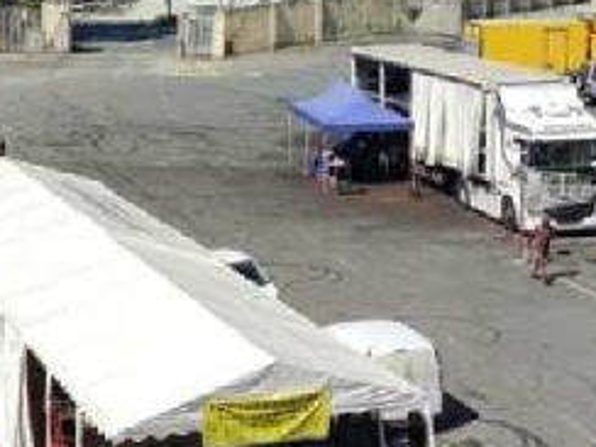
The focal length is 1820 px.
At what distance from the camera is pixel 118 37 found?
2802 inches

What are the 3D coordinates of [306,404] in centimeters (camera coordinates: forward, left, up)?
(1835, -8, -180)

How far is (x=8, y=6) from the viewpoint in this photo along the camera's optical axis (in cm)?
6616

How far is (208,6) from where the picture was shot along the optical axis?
72.0m

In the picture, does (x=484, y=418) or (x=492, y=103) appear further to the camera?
(x=492, y=103)

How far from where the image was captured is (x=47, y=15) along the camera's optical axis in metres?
64.8

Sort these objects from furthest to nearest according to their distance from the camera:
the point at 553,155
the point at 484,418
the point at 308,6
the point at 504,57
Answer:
the point at 308,6, the point at 504,57, the point at 553,155, the point at 484,418

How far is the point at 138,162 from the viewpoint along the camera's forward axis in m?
43.9

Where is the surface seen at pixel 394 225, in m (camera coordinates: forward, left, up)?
(37.65, -1.95, -0.05)

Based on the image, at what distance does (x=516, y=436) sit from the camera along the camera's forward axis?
79.5 feet

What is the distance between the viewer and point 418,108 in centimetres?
4082

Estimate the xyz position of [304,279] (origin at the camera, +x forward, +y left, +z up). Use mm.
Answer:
(32728, -104, -1001)

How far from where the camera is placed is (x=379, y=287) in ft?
106

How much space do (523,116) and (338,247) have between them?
4716 mm

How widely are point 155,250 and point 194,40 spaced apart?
42.0 metres

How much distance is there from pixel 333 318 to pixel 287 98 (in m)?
25.2

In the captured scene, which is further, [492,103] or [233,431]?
[492,103]

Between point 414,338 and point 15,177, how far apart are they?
22.2 feet

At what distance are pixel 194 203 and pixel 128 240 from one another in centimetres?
1597

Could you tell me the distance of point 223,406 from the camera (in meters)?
18.0

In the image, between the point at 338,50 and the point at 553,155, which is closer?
the point at 553,155

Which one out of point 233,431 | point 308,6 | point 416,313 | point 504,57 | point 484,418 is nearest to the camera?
point 233,431

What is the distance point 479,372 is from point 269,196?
13.9 metres
